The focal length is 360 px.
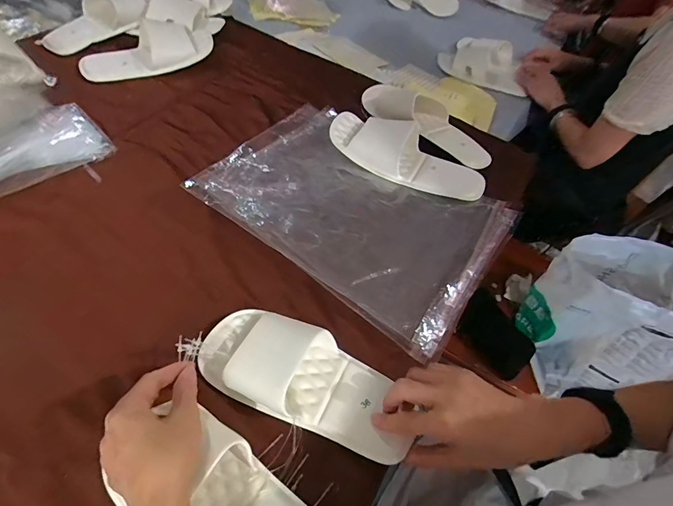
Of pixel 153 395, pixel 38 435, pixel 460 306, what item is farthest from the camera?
pixel 460 306

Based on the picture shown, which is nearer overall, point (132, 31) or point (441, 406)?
point (441, 406)

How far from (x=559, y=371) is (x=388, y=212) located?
21.51 inches

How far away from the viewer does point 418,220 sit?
1.742ft

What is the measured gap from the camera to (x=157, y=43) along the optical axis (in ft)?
2.331

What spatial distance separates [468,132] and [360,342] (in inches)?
18.90

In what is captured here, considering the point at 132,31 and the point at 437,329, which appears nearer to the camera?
the point at 437,329

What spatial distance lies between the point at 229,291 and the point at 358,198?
0.749ft

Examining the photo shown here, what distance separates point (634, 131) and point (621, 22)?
702mm

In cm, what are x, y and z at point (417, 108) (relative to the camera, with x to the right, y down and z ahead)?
(15.5, -27.7, 68.8)

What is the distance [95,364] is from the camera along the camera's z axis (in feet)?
1.262

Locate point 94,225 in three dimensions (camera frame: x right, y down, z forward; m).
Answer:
(-0.335, -0.038, 0.498)

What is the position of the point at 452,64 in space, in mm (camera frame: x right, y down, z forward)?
(364, -590, 1124)

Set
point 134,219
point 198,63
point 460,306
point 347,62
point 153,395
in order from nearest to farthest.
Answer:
point 153,395, point 460,306, point 134,219, point 198,63, point 347,62

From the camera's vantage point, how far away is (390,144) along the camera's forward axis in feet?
1.930

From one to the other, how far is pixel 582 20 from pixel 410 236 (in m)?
1.203

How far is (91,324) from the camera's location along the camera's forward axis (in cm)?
41.2

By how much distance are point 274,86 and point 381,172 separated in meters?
0.319

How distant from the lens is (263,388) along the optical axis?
347mm

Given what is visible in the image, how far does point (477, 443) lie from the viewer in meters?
0.296

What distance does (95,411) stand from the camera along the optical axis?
0.357m

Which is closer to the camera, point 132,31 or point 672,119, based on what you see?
point 672,119

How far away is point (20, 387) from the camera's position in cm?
36.1
